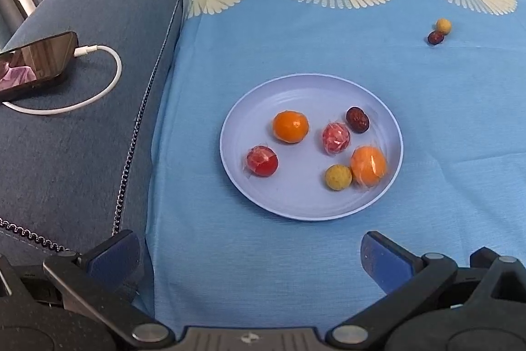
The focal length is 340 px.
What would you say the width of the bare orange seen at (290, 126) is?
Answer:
1.6in.
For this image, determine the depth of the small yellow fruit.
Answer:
13.3in.
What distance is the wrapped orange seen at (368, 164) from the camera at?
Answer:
12.9in.
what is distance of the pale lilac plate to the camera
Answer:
13.7in.
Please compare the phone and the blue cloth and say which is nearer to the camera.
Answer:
The phone.
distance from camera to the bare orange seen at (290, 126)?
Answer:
14.7in.
